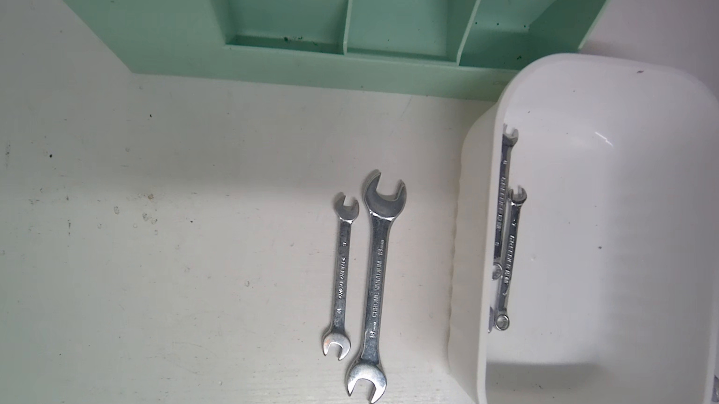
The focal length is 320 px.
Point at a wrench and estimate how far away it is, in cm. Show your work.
Position in the image: (336, 335)
Endpoints: (336, 344), (344, 206)
Size in the image = √((344 − 336)² + (344 − 206)²) = 138 px
Actual size ≈ 10.5 cm
Distance from the camera = focal length × actual size / size in the image = 320 × 10.5 / 138 = 24.3 cm
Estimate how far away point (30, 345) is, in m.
0.241
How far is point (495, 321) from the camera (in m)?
0.263
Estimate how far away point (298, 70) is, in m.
0.229
